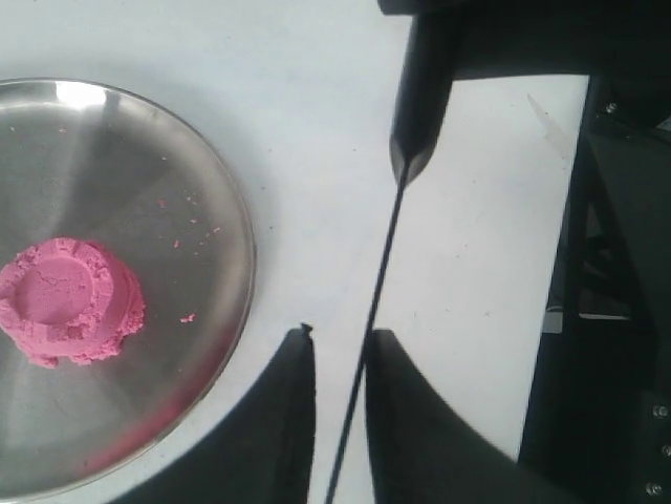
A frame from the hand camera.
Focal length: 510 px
Prompt: From the camera, how far is the round steel plate near [157, 147] in centimetres? Format: JSON
Response: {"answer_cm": 36.9}

Prompt: From the camera, how far is the bright pink round dough mound near [68, 299] in centimetres? Format: JSON
Response: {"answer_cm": 29.5}

Prompt: From the camera, how far is the spot at [42, 483] in centimetres? Format: JSON
Response: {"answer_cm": 27.8}

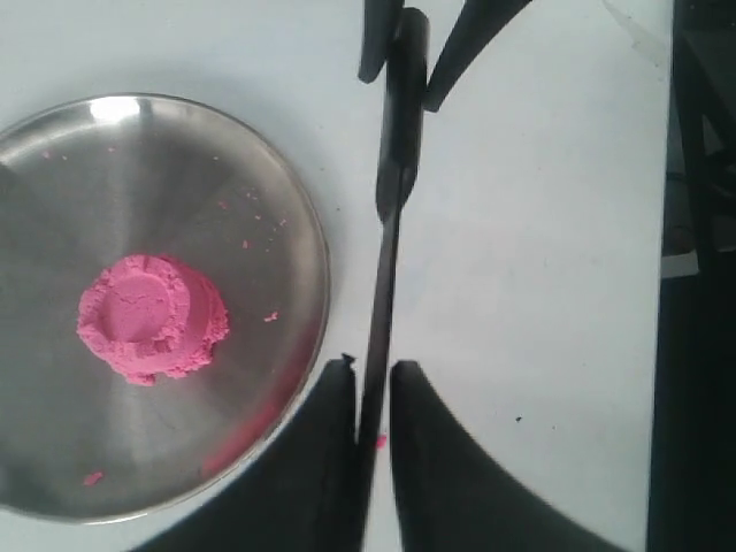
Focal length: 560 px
Prompt: From the camera, how far is the dough near [148, 315] in centimetres? Format: JSON
Response: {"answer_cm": 32.2}

Prompt: From the camera, how far is the spot at [576, 179] in centimetres? Format: JSON
Response: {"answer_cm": 38.8}

Prompt: From the camera, how far is the spot at [24, 288] in centimetres? Format: JSON
Response: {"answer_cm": 35.9}

